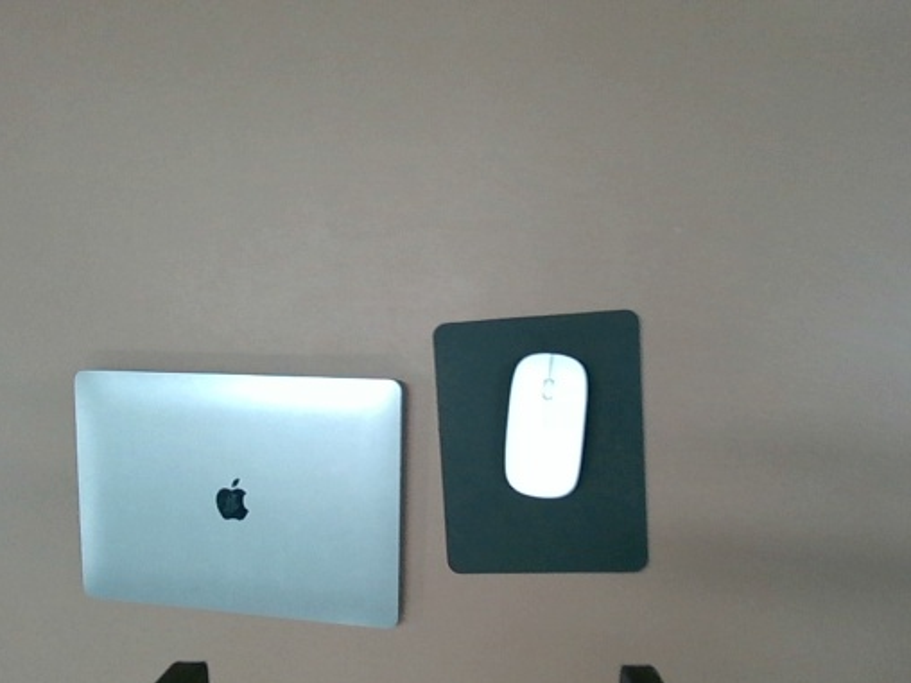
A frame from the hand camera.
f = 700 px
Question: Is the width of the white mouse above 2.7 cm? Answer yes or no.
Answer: yes

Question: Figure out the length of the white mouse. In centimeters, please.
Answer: 11.5

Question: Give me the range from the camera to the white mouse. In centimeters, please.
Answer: 53.1

